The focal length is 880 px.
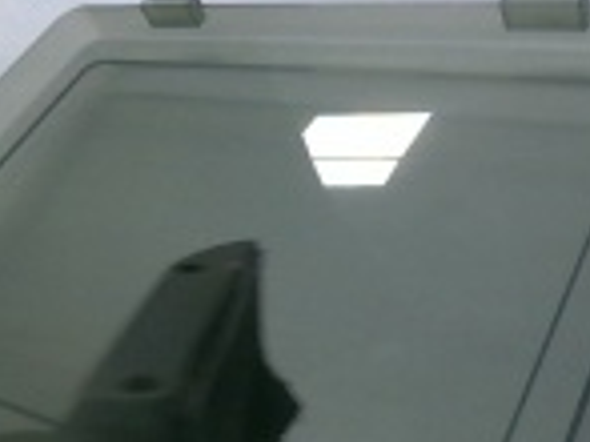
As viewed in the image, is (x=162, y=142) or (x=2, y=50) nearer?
(x=162, y=142)

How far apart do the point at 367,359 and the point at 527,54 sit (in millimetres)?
90

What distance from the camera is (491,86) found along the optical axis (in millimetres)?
214

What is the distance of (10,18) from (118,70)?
0.09 meters

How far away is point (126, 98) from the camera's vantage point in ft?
0.92

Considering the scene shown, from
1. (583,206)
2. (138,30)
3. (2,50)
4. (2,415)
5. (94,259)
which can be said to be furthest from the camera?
(2,50)

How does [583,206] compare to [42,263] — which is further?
[42,263]

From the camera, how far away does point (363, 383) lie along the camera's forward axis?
0.18m

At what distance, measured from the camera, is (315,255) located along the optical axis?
0.674ft

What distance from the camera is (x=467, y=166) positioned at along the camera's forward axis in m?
0.20

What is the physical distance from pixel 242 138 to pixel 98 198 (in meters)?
0.05

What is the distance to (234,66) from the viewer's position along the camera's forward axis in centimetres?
26.6

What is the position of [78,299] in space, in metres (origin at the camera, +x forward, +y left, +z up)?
(0.232, 0.055, -0.020)

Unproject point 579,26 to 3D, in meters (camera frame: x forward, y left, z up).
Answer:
(0.211, -0.071, 0.048)

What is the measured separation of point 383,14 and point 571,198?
0.10m

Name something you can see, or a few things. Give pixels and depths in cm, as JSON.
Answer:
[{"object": "glossy lid", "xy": [351, 275], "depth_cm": 19.7}]

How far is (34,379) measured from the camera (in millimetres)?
220

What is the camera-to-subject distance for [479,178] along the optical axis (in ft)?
0.65
